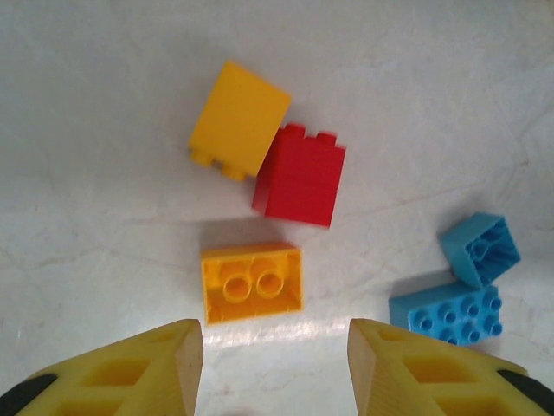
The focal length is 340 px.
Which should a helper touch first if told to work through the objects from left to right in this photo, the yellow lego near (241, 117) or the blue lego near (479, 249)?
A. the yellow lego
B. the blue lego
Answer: A
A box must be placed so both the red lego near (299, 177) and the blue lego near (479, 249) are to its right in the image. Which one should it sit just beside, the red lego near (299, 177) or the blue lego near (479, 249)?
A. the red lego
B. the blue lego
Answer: A
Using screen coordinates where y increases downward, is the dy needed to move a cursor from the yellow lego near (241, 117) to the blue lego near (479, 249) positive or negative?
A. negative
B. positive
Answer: B
